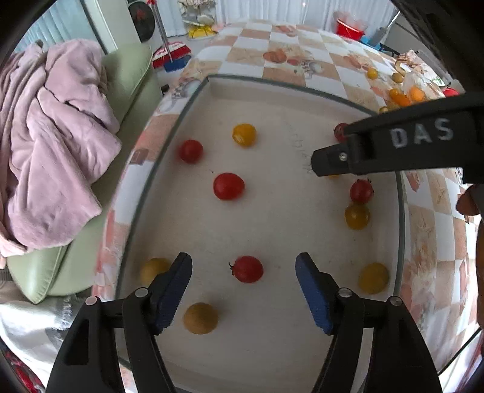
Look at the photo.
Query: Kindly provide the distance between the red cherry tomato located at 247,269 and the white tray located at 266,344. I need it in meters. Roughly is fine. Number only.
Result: 0.07
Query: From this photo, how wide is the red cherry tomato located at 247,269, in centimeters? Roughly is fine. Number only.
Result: 2
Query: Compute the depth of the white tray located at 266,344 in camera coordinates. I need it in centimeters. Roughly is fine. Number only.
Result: 12
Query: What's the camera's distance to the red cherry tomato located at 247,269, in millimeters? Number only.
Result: 122
